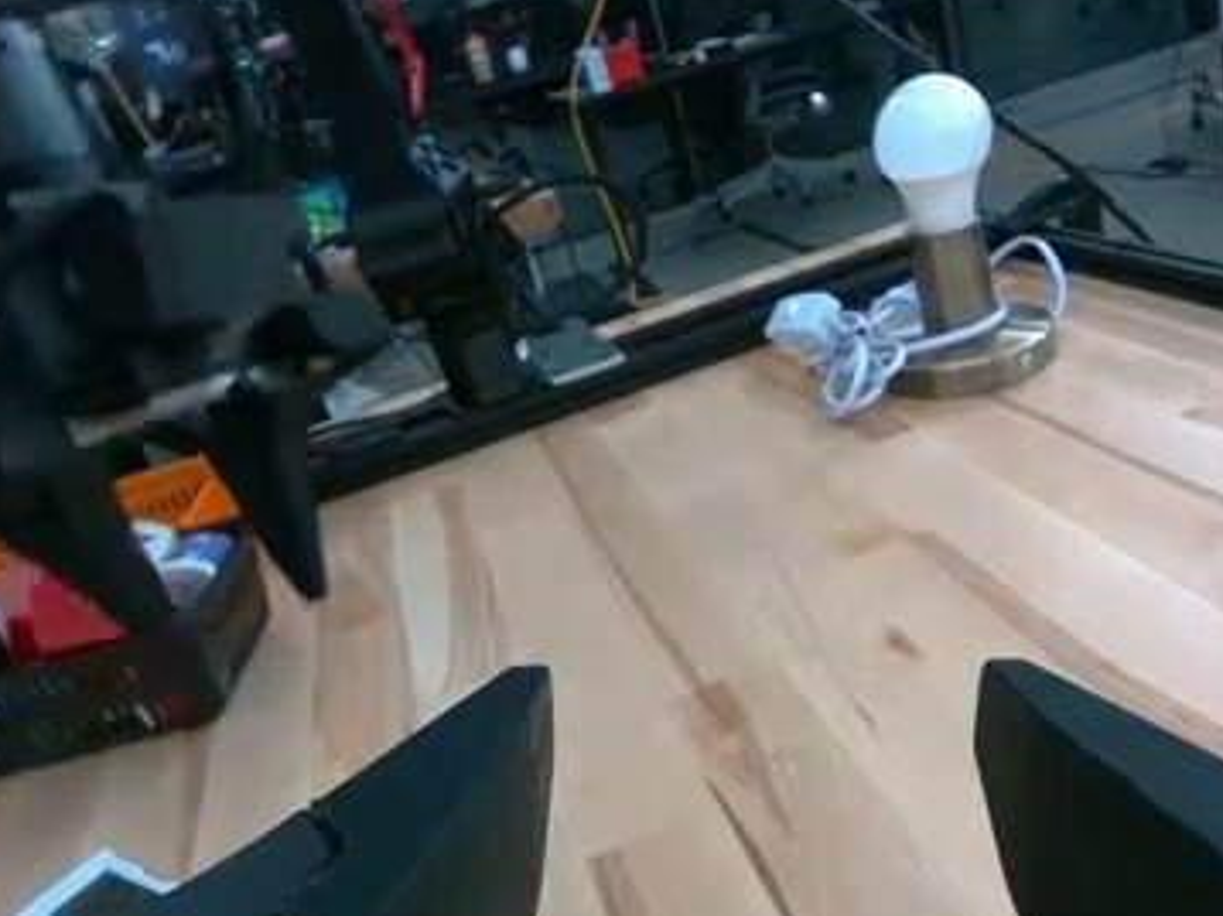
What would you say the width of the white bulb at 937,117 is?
About 5.6 cm

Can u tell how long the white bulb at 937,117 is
About 8.1 cm

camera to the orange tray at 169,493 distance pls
About 62.7 cm

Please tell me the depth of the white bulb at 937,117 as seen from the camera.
About 57.3 cm

